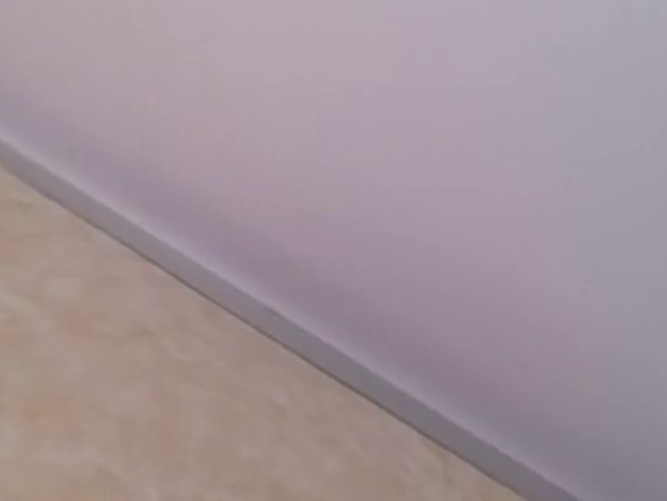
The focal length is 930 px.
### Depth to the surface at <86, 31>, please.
55.1 centimetres

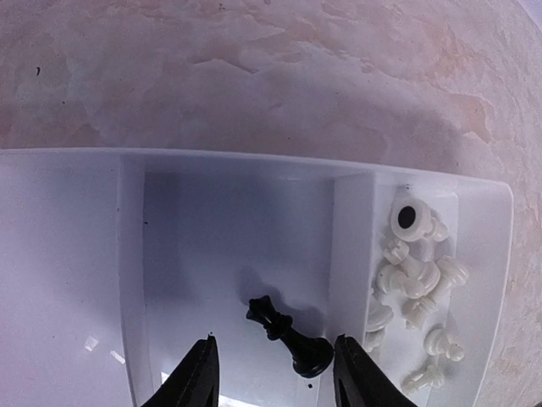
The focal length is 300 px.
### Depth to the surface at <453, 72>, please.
14.7 centimetres

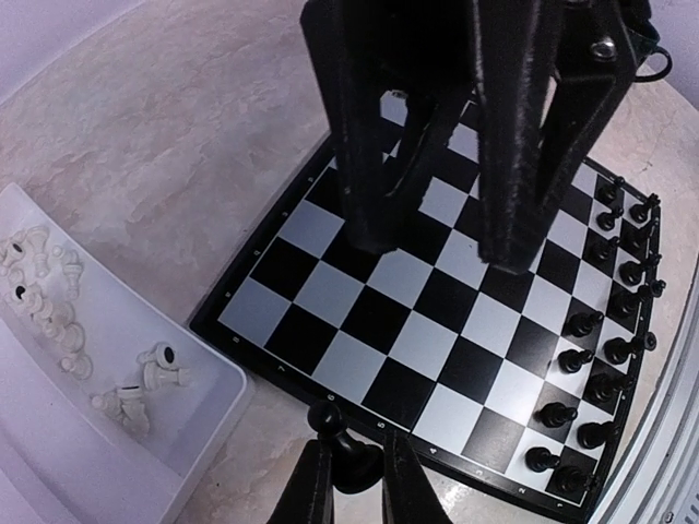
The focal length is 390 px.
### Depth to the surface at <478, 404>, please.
20.4 centimetres

